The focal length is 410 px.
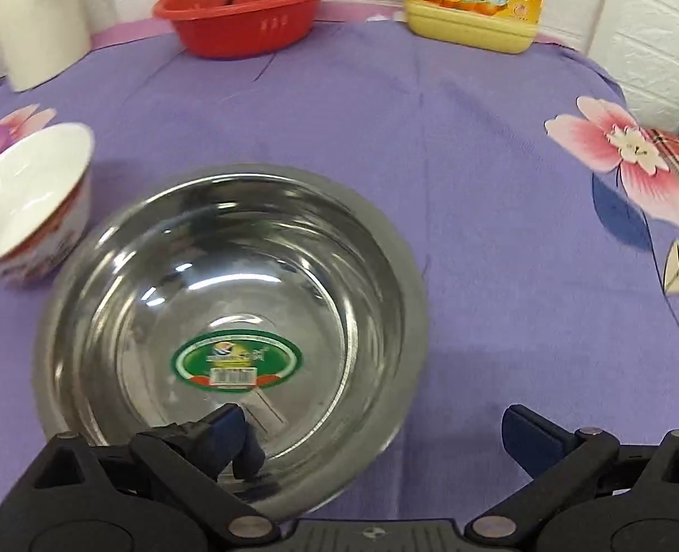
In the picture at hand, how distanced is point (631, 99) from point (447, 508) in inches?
25.42

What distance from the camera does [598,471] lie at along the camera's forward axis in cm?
6.4

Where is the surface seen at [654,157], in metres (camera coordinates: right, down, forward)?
(0.261, -0.107, 0.267)

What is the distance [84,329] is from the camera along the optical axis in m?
0.132

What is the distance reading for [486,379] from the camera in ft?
0.533

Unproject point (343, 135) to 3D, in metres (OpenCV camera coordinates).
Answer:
(0.002, -0.093, 0.266)

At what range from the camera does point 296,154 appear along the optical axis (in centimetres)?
25.4

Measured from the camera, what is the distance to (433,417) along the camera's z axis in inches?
6.08

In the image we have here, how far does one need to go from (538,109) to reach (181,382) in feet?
1.072

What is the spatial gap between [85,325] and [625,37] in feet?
2.167

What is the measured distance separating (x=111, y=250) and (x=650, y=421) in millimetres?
245

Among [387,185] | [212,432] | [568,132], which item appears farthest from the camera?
[568,132]

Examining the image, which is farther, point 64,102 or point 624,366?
point 64,102

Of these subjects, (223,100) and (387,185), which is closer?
(387,185)

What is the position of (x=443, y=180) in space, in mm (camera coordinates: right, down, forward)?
(61, -57, 237)

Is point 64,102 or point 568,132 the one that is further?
point 64,102

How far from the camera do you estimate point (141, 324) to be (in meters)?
0.148

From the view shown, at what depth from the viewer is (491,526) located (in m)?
0.052

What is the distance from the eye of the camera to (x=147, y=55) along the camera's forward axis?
0.387m

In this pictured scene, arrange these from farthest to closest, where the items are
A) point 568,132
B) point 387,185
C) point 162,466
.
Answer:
point 568,132 → point 387,185 → point 162,466

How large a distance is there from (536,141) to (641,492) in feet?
0.879

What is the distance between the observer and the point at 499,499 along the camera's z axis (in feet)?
0.435

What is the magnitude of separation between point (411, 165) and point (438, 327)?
112 mm
